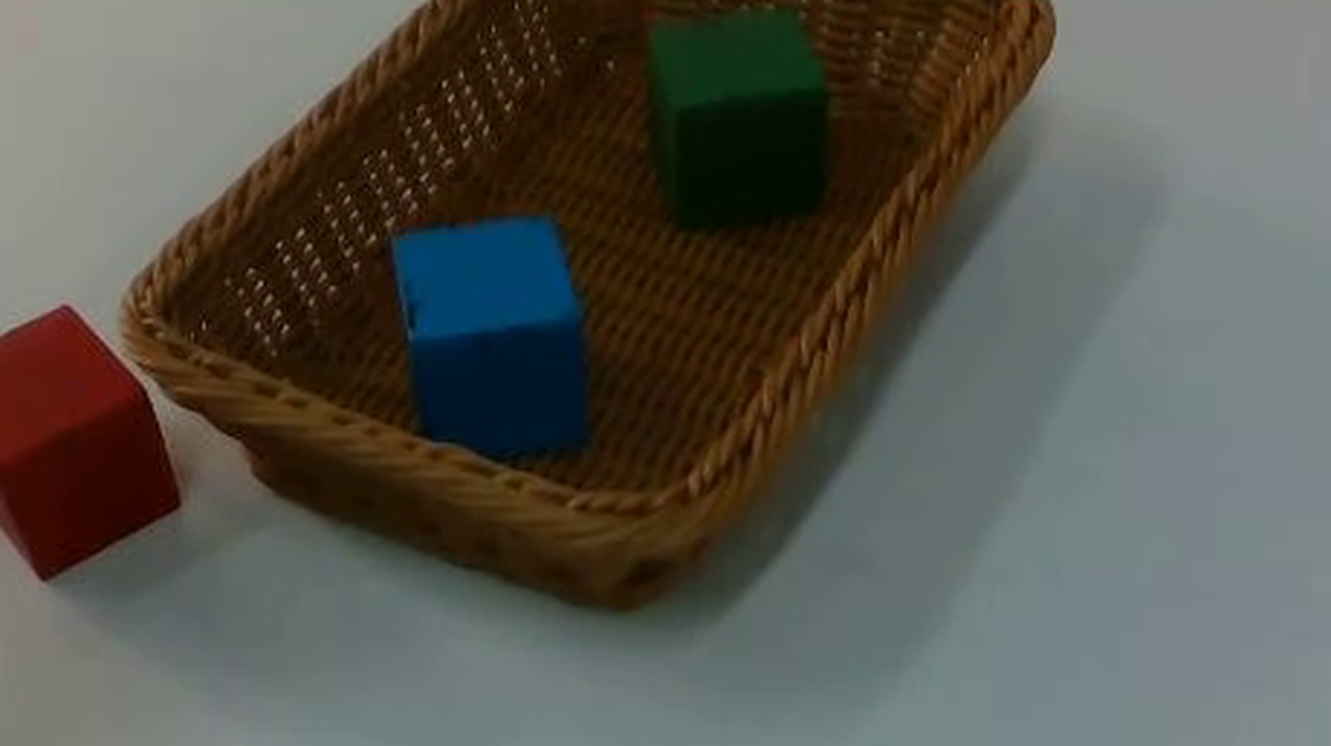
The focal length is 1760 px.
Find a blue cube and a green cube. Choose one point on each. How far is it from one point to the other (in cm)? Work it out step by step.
Blue cube: at (490, 293), depth ≈ 50.0 cm
Green cube: at (739, 82), depth ≈ 56.2 cm
Offset in the image plane ≈ 10.8 cm
Depth offset = 56.2 − 50.0 = 6.2 cm
Straight-line distance = √(offset in the image plane² + depth offset²) = √(10.8² + 6.2²) = 12.5 cm
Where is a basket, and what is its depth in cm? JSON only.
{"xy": [502, 105], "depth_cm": 62.6}
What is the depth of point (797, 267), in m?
0.580
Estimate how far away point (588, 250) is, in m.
0.594
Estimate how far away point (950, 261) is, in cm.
59.7
